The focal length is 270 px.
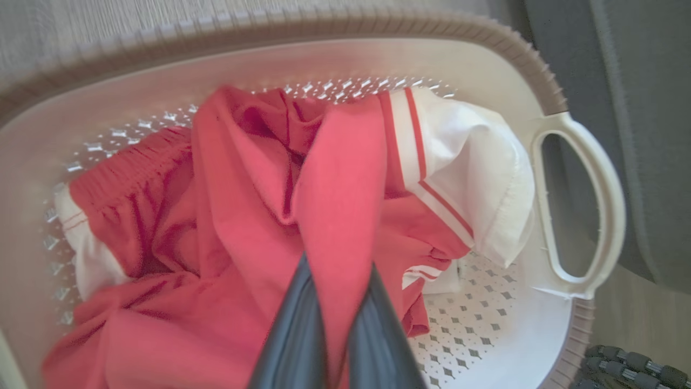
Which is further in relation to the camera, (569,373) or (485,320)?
(485,320)

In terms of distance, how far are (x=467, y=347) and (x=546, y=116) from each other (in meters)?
0.179

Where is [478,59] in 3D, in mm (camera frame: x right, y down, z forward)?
(70, -66, 134)

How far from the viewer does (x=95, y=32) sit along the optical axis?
21.3 centimetres

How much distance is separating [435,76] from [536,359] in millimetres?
195

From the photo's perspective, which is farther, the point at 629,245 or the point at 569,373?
the point at 629,245

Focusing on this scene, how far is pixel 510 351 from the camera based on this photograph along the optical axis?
0.185 metres

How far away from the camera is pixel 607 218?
137mm

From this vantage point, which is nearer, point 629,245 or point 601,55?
point 601,55

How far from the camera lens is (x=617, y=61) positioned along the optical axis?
0.211 m

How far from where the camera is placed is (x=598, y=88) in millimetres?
233

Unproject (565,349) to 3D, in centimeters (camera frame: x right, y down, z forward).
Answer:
(14.2, 10.4, 16.1)

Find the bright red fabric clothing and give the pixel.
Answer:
(243, 215)

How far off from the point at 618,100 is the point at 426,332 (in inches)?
10.45

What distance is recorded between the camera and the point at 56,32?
0.669ft

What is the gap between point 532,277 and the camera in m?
0.183

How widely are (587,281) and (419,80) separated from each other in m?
0.157

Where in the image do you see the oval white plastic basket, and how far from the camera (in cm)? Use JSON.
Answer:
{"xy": [572, 189], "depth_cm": 30.9}

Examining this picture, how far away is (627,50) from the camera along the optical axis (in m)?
0.202
